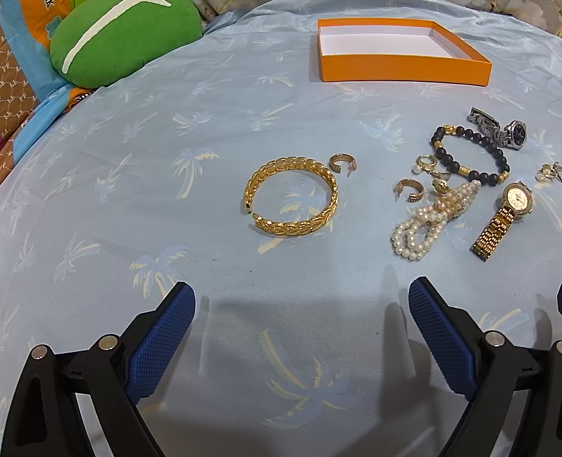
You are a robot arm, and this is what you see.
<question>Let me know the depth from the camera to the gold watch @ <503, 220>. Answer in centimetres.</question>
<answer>It's about 12.9 cm away.</answer>
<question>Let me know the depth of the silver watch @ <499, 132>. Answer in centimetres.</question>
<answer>It's about 16.9 cm away.</answer>
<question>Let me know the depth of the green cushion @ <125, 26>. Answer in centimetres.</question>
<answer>It's about 39.9 cm away.</answer>
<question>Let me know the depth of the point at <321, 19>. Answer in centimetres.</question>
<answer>It's about 36.5 cm away.</answer>
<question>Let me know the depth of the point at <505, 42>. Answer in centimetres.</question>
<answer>It's about 30.6 cm away.</answer>
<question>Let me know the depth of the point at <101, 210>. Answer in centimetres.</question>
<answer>It's about 20.0 cm away.</answer>
